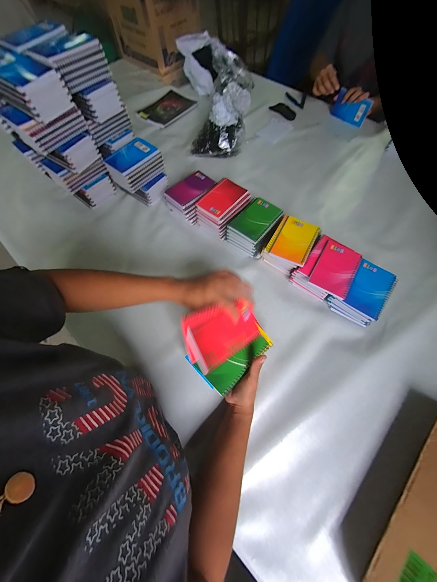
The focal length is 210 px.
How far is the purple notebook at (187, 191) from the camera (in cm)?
58.4
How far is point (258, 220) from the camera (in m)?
0.53
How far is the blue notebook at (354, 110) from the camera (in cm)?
77.6
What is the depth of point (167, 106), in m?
0.85
